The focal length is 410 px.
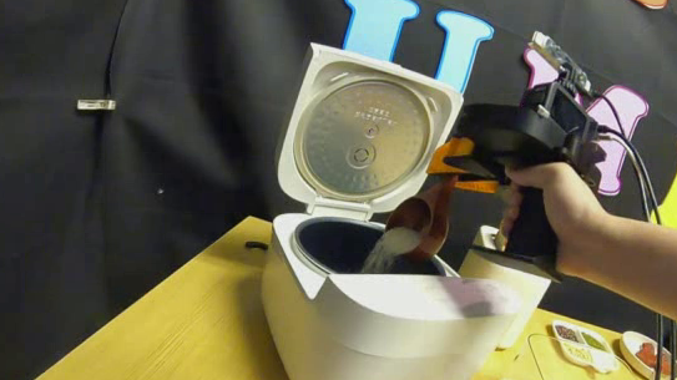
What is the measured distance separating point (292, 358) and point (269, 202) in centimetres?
53.9

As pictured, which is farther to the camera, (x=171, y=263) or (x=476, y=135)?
(x=171, y=263)

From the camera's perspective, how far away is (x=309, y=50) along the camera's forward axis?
0.48 meters

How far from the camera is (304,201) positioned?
0.57m

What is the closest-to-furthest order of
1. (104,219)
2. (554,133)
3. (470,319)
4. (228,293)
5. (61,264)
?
(554,133) → (470,319) → (228,293) → (61,264) → (104,219)

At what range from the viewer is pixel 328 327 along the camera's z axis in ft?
1.08

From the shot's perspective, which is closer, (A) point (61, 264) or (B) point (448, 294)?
(B) point (448, 294)

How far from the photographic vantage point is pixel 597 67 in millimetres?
754

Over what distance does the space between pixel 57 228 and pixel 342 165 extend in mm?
670

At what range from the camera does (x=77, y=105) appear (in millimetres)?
710

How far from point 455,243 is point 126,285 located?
840 millimetres

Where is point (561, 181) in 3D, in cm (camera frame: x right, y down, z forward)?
(16.6, -1.4, 26.5)

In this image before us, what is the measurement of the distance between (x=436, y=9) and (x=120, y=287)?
1.09 m

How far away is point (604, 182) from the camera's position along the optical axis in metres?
0.81

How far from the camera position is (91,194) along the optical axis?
82.5 cm

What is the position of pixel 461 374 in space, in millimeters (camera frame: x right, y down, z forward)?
(143, 222, 379)

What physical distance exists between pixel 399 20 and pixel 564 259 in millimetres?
722

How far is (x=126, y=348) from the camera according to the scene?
380mm

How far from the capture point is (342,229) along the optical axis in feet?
1.85

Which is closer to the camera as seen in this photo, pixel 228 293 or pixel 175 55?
pixel 228 293

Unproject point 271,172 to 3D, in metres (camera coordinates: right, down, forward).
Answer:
(-0.147, -0.046, 0.871)

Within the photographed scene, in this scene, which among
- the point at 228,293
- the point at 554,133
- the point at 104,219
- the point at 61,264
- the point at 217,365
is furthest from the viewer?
the point at 104,219

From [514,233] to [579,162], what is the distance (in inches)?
3.46
